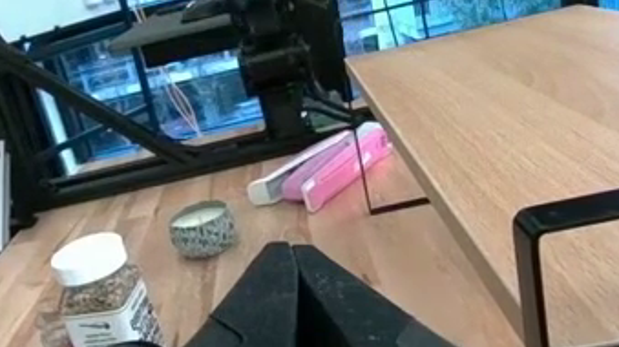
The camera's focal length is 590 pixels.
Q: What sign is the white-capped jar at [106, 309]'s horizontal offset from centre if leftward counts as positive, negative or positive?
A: positive
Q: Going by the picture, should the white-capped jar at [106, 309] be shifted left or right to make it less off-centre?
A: right
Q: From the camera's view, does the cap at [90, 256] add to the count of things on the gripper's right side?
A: no
